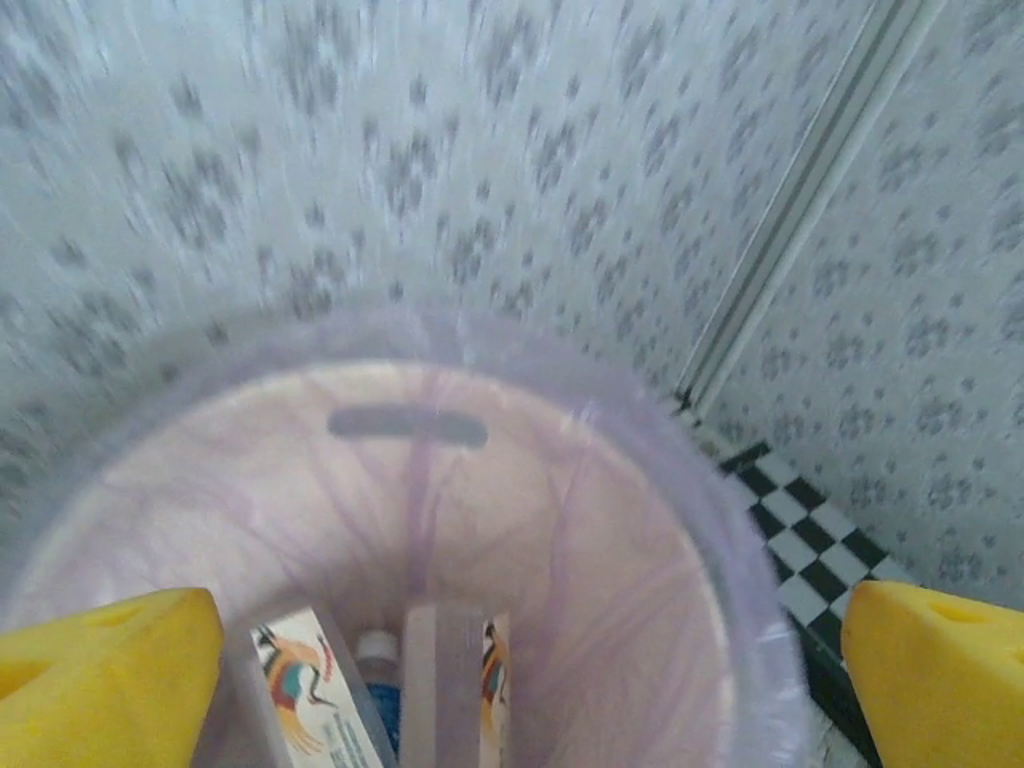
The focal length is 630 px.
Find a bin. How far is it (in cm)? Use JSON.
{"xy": [372, 463], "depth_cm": 36.7}
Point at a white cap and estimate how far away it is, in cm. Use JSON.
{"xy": [378, 644], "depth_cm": 47.8}
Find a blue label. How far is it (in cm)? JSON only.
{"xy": [386, 695], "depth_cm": 43.4}
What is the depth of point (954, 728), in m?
0.07
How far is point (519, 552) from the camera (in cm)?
38.0
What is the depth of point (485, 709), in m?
0.38
